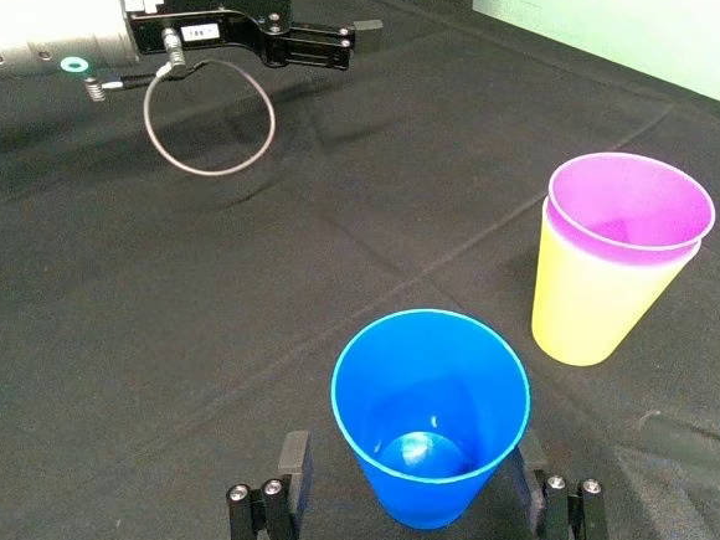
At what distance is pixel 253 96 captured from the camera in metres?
0.47

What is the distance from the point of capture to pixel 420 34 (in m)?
0.56

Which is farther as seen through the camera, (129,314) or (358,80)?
(358,80)

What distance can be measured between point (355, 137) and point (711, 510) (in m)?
0.34

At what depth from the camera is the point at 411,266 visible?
1.010 feet

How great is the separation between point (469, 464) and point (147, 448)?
0.502 feet

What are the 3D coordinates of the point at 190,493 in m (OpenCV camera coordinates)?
(-0.076, 0.101, 0.218)

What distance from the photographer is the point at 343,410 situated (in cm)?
16.4

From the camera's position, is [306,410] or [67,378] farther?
[67,378]

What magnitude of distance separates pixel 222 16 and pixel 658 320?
309 mm

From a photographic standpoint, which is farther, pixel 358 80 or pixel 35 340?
pixel 358 80

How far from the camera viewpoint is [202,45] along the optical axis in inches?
12.16

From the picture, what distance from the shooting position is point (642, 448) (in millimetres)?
216

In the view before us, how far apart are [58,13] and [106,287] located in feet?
0.51

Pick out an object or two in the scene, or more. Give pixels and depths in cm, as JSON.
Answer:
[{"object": "blue cup", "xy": [430, 392], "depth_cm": 20.4}, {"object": "yellow-green cup", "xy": [591, 312], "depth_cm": 21.1}, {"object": "purple cup", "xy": [631, 206], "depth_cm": 22.5}]

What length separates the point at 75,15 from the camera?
0.28 m

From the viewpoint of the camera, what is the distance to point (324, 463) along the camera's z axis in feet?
0.73

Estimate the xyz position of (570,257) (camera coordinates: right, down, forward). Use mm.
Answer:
(86, -5, 197)
